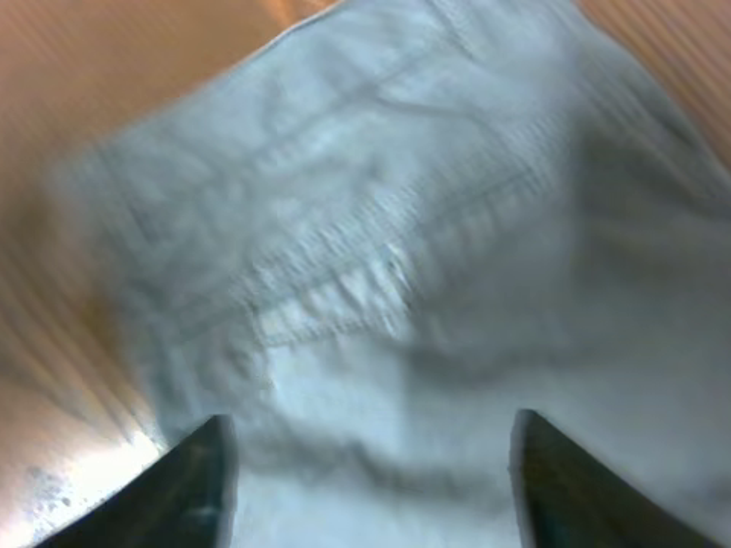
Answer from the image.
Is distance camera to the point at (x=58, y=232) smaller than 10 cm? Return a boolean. False
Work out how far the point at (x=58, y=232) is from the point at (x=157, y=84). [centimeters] About 8.3 cm.
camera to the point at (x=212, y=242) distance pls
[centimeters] About 22.7 cm.
